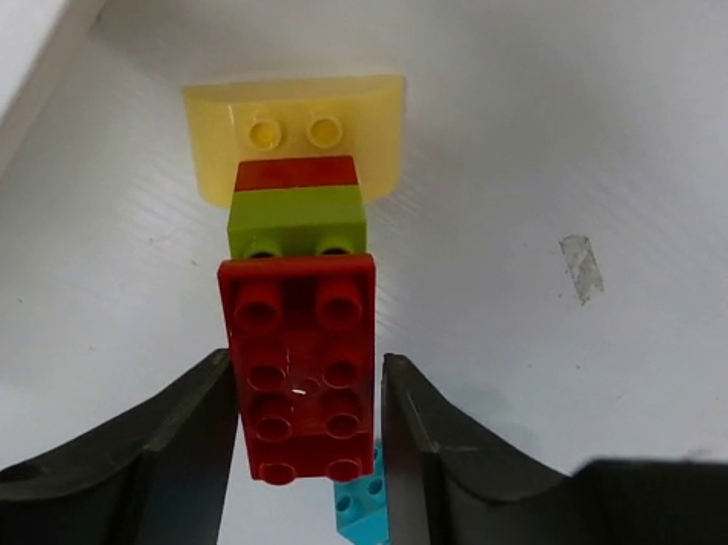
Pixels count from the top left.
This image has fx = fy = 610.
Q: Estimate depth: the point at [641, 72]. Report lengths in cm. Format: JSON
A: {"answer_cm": 18.5}
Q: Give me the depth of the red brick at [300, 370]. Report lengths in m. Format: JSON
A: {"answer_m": 0.135}
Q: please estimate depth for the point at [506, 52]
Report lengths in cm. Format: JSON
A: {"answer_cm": 17.8}
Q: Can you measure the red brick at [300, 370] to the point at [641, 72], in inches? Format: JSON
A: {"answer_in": 5.3}
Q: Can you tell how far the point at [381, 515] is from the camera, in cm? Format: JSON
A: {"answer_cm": 23.6}
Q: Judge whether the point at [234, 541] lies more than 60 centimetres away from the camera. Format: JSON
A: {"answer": false}
